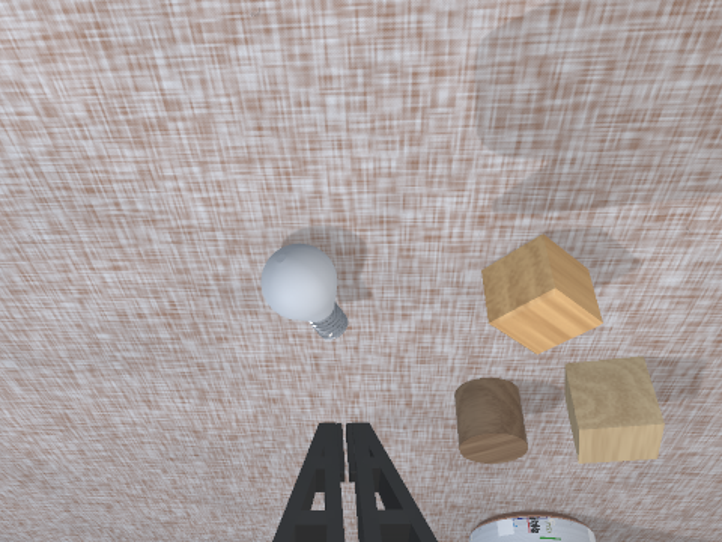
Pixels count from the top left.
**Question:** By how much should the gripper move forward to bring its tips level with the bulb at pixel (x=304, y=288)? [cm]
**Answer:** 5.2 cm

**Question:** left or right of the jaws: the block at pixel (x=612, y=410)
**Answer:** Right

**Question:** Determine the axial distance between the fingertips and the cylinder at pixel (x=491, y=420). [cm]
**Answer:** 6.9 cm

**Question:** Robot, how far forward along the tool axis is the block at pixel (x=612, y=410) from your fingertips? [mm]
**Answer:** 59 mm

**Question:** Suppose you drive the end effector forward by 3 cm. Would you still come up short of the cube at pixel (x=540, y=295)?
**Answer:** Yes

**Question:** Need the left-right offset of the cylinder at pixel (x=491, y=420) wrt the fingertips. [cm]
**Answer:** Right: 6.5 cm

